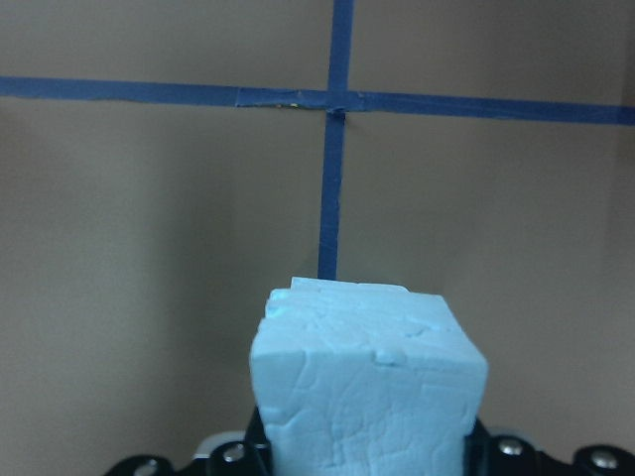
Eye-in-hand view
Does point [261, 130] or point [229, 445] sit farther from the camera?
point [261, 130]
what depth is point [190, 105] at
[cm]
22.9cm
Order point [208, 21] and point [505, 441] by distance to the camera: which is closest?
point [505, 441]
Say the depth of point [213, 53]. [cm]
22.6cm
